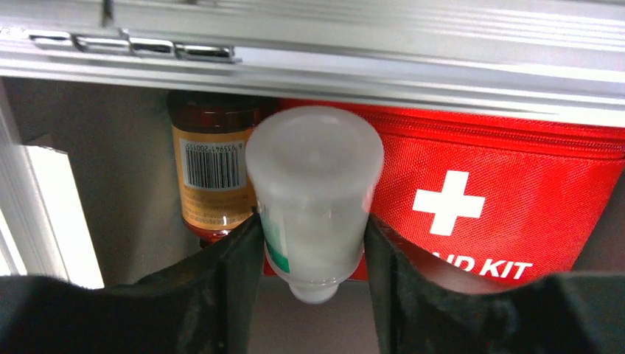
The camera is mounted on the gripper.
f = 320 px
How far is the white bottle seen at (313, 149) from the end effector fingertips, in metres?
roughly 0.046 metres
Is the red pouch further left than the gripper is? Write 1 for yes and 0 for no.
0
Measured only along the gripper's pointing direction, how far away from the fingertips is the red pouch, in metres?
The red pouch is 0.022 metres ahead.
